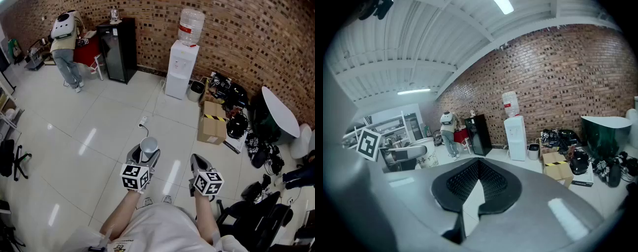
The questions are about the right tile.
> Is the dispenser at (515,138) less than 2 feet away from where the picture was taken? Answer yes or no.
no
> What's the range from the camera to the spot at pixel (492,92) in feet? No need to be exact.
approximately 5 feet
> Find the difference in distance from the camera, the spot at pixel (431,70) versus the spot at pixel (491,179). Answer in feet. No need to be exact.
approximately 6 feet
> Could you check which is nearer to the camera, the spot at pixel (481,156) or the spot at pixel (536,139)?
the spot at pixel (536,139)
